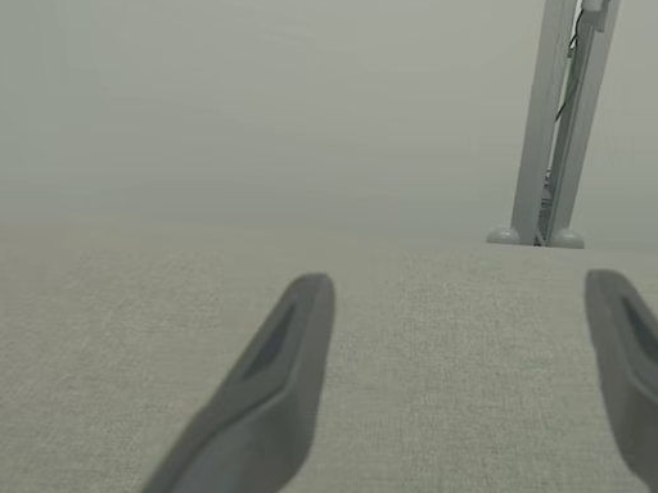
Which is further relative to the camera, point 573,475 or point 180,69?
point 180,69

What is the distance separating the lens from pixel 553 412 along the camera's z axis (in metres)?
0.270

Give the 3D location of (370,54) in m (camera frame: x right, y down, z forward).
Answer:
(0.040, -0.188, 0.621)

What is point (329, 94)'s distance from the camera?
649 millimetres

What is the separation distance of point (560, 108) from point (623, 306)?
0.601m

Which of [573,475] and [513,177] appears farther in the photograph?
[513,177]

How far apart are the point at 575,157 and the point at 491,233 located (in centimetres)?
12.8

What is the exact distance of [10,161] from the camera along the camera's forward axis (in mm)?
733

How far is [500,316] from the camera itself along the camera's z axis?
0.339 m

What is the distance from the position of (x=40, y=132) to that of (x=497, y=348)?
57.0cm

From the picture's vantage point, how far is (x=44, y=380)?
309mm

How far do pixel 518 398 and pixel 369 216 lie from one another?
1.481 feet

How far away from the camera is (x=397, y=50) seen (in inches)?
24.26

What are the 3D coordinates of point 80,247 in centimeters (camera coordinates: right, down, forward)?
(-14.7, -0.1, 42.7)

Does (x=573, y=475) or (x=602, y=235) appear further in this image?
(x=602, y=235)

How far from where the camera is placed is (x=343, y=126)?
666 millimetres

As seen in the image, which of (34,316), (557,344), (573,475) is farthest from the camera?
(34,316)

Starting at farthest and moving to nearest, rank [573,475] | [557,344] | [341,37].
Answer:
[341,37], [557,344], [573,475]

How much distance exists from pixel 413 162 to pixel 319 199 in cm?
11.1

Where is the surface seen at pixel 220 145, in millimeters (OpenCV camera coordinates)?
(-109, -105, 695)

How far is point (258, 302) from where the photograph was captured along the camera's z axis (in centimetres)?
36.0

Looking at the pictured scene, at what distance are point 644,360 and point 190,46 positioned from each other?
24.59 inches

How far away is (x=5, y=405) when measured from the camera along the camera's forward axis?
11.63 inches
